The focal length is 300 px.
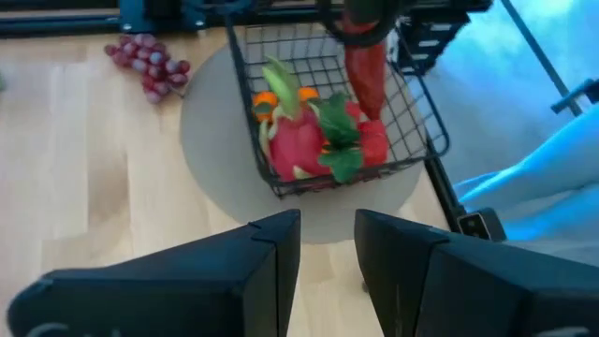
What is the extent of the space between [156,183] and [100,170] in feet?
0.246

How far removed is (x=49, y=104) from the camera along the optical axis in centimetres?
42.8

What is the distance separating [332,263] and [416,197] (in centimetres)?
16.9

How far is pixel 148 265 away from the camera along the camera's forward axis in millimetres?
45

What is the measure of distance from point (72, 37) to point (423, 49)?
0.664 meters

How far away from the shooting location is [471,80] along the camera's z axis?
1674mm

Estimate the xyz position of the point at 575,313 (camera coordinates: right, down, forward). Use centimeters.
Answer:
(3.5, 1.8, 3.8)

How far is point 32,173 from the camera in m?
0.384

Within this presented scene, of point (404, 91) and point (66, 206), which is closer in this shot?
point (66, 206)

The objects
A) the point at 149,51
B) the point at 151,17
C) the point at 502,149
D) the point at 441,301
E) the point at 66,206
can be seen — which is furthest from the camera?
the point at 502,149

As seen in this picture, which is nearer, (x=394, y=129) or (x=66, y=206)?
(x=66, y=206)

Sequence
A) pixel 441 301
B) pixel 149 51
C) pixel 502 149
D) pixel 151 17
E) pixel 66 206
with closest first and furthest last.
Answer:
pixel 441 301, pixel 66 206, pixel 149 51, pixel 151 17, pixel 502 149

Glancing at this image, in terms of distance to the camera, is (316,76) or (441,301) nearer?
(441,301)

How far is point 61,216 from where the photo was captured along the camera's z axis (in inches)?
14.50

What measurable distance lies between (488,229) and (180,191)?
0.409m

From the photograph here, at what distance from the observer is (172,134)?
17.31 inches

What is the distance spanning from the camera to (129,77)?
468 millimetres

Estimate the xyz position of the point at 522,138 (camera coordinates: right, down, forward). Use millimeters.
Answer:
(1171, -176, 1593)

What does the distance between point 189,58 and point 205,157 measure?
0.188 m

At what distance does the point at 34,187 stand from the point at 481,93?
6.197ft

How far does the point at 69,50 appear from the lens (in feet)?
1.545

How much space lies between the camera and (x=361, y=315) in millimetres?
377

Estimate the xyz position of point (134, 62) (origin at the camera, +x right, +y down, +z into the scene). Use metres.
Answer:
(-0.232, -0.151, 0.416)
